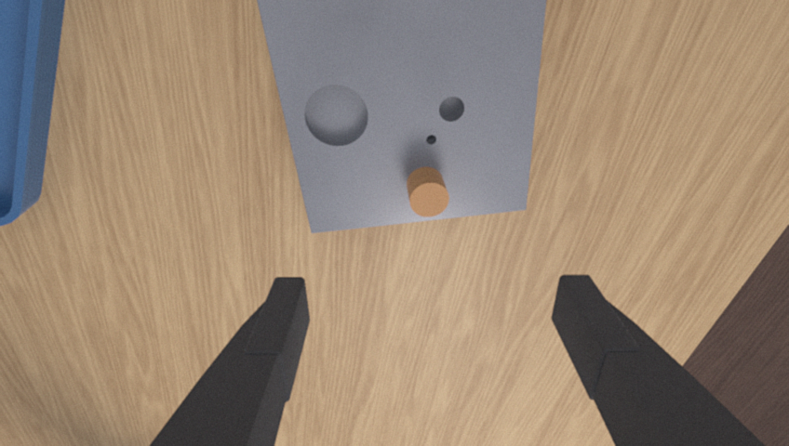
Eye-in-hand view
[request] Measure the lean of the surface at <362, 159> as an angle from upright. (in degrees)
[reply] 90°
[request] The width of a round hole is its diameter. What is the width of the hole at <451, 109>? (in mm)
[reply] 13 mm
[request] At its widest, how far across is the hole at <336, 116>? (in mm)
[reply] 31 mm
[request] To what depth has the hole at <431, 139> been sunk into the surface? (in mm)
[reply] 7 mm
